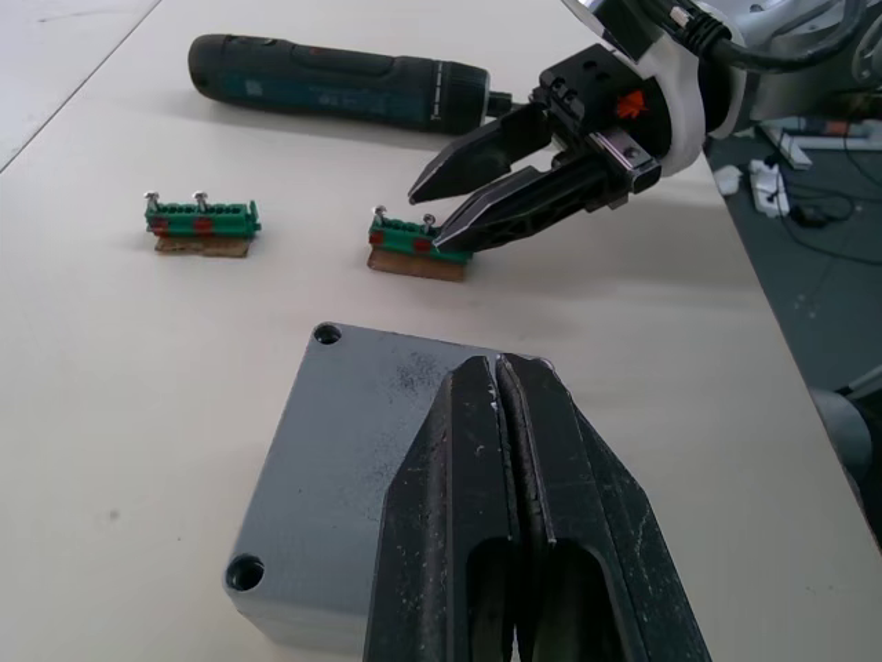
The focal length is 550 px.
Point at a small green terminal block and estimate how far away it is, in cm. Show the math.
Location: (200, 219)
Opposite edges: (144, 213), (257, 216)
Apparent size = √((257 - 144)² + (216 - 213)²) = 113 px
Actual size ≈ 4.9 cm
Distance = focal length · actual size / apparent size = 550 · 4.9 / 113 = 23.8 cm
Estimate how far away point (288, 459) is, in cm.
13.3
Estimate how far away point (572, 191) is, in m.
0.220
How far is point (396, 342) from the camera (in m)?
0.157
